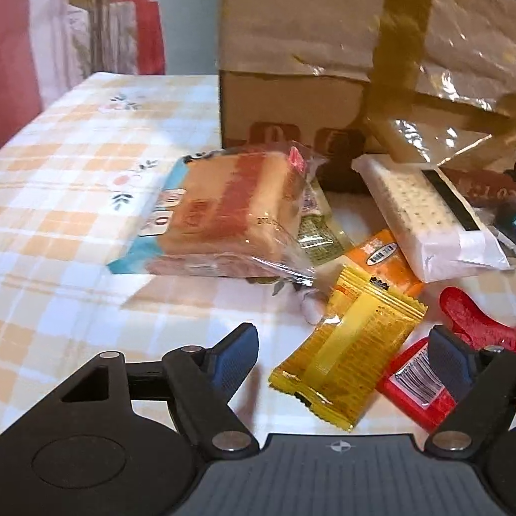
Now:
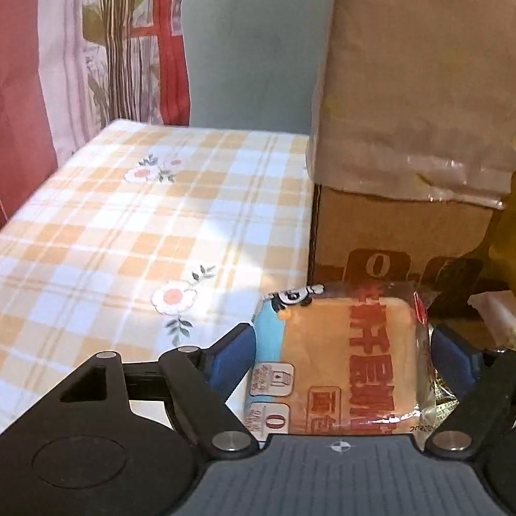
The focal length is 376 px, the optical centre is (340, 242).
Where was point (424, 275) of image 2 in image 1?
[314, 145]
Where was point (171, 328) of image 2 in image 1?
[116, 199]
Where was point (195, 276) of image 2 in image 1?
[142, 167]
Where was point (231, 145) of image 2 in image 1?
[189, 84]
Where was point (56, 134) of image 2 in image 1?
[42, 83]
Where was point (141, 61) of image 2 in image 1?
[119, 23]
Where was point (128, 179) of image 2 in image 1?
[101, 110]
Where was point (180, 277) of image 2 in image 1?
[130, 168]
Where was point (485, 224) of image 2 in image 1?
[358, 97]
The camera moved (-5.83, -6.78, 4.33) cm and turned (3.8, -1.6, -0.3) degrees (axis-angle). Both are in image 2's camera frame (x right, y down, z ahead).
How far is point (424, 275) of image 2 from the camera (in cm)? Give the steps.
In image 1: (314, 145)
Lens distortion: small
Corrected for the turn = (314, 145) rotated by (-3.8, 1.6, 0.3) degrees = (325, 171)
Disparity in y = 171 − 275 = -104 px
Pixels from centre = 171 − 242 = -71 px
Depth = (focal length × move down − pixels from centre × move ahead) / disparity = (376 × (-6.78) − (-71) × 4.33) / (-104) = (-2549.28 − (-307.43)) / (-104) = -2241.85 / (-104) = 21.6 cm
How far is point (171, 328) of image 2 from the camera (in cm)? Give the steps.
In image 1: (116, 199)
Lens distortion: too large to triangulate
Depth ≈ 20.4 cm
